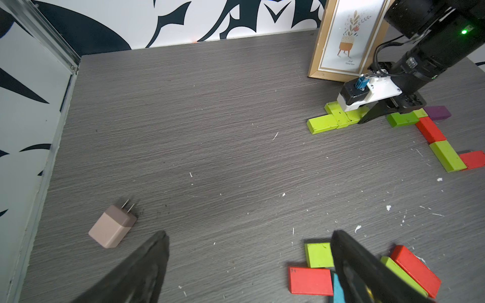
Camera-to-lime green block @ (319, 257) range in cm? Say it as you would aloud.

Twenty-five centimetres

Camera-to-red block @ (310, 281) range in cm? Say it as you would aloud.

Twenty-four centimetres

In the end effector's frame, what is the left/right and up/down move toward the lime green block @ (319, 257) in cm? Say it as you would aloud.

Right eleven centimetres, then down seventeen centimetres

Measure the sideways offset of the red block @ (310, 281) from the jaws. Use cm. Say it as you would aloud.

Right nine centimetres

